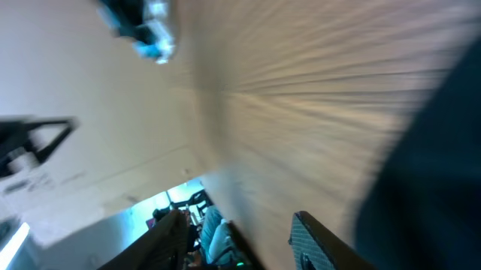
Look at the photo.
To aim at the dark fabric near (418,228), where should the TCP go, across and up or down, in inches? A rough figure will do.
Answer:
right by 4, then down by 1
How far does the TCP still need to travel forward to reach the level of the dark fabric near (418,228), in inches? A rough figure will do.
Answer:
1
